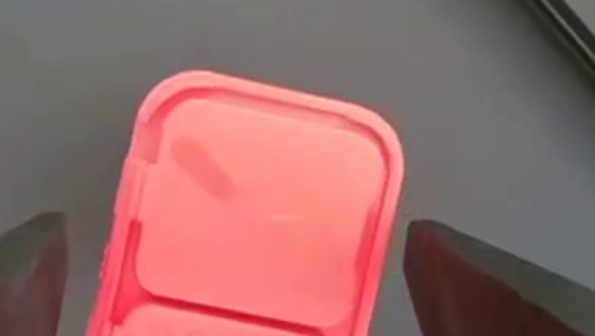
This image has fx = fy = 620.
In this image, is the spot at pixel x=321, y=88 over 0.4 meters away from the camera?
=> no
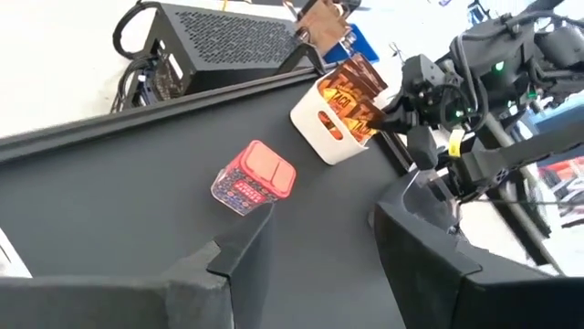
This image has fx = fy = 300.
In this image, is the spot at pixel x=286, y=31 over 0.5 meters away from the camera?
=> yes
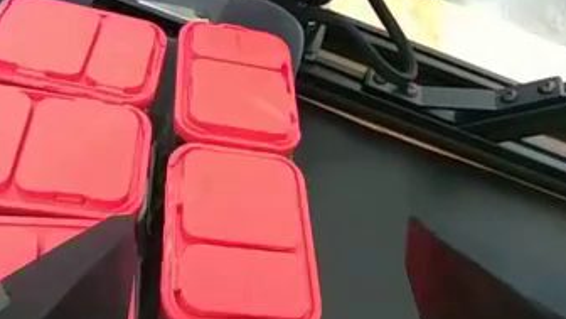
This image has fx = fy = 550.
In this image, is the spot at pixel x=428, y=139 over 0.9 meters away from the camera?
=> no
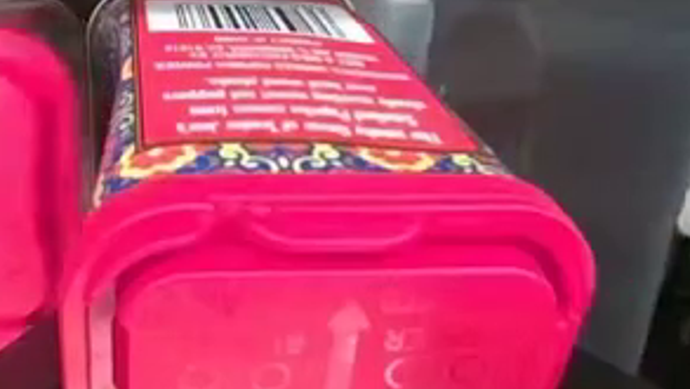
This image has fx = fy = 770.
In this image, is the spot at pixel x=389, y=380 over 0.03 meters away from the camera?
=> yes
